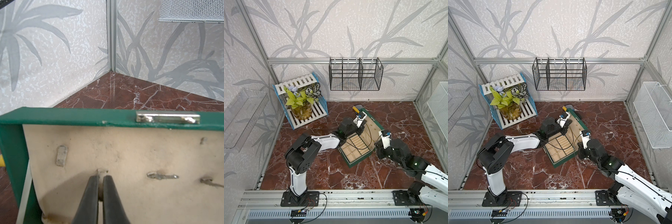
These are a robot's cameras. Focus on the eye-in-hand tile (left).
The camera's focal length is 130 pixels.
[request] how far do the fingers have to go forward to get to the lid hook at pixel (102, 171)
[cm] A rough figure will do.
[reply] The lid hook at pixel (102, 171): 1 centimeter.
